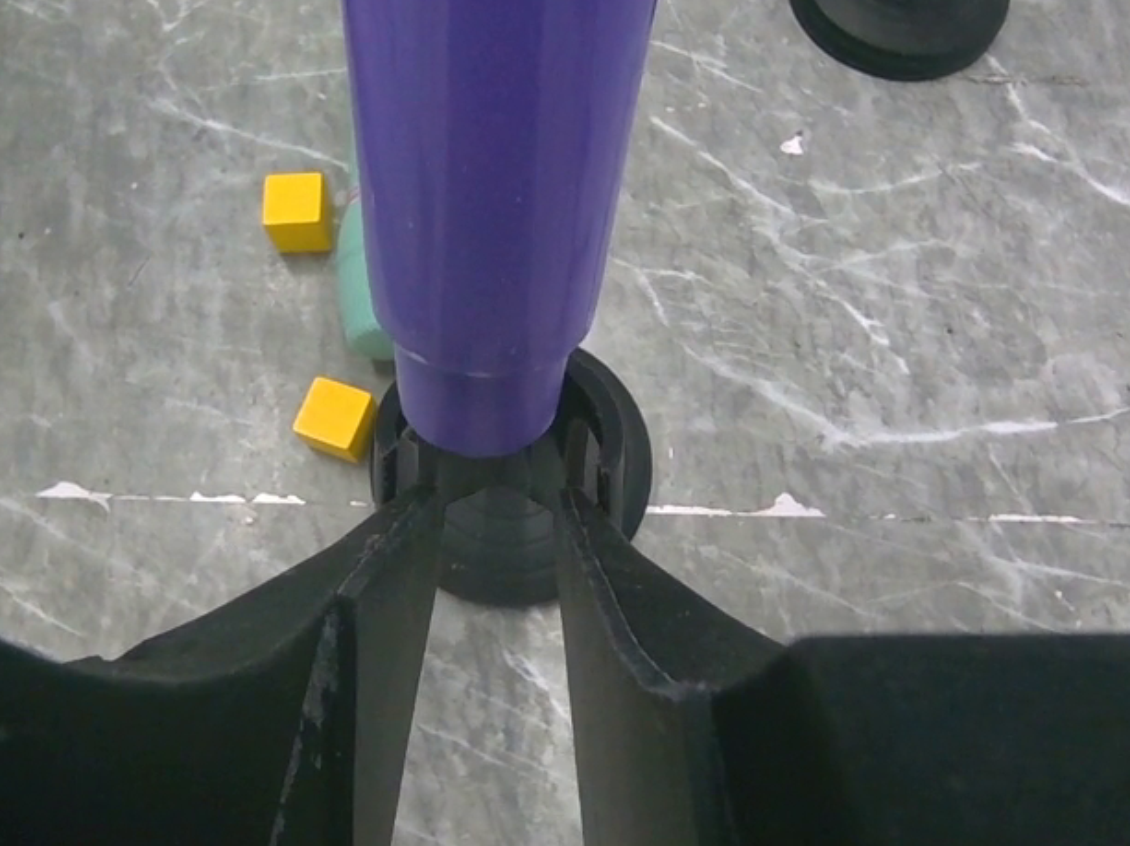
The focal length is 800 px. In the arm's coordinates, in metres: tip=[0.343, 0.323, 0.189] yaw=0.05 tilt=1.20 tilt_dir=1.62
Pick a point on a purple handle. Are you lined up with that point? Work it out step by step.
Purple handle: at (496, 52)
Spot straight below the gripper: (488, 507)
Gap right in the image ≈ 0.003 m
Gap up in the image ≈ 0.022 m
Image right, in the arm's axes = (cos(yaw), sin(yaw)) = (cos(0.05), sin(0.05)) = (0.999, 0.050)
Image up, in the arm's axes = (-sin(yaw), cos(yaw)) = (-0.050, 0.999)
Move = gap right × image right + gap up × image up = 0.003 × (0.999, 0.050) + 0.022 × (-0.050, 0.999) = (0.002, 0.022) m
Target = tip + move = (0.343, 0.323) + (0.002, 0.022) = (0.345, 0.345) m
Distance to move = √(0.002² + 0.022²) = 0.022 m
Lined up (within 0.02 m)? 0.022 ≥ 0.02, so no
